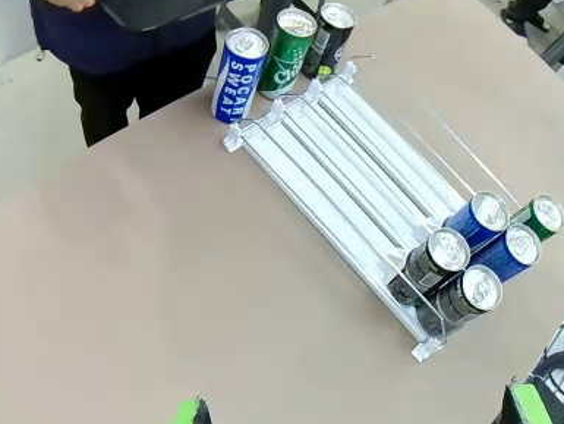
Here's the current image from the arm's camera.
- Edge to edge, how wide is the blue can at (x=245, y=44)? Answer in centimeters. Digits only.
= 4.9
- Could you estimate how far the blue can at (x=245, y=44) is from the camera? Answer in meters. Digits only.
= 0.595
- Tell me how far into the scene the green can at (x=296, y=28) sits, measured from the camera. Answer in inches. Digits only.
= 24.6
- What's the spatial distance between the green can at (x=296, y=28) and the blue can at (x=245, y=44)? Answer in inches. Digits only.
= 3.0
